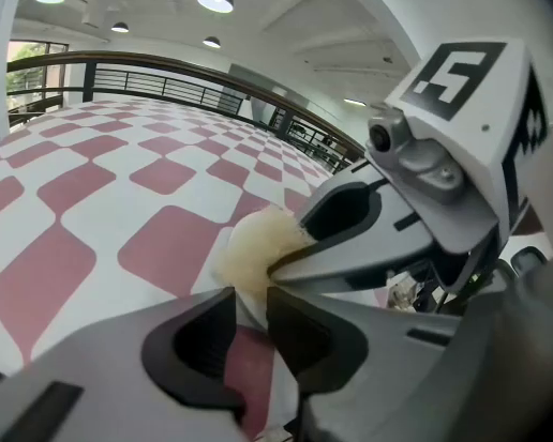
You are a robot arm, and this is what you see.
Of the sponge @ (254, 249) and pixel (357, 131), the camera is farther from pixel (357, 131).
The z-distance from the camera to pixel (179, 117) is 41.1 centimetres.
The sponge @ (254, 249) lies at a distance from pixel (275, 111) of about 692.5 centimetres.
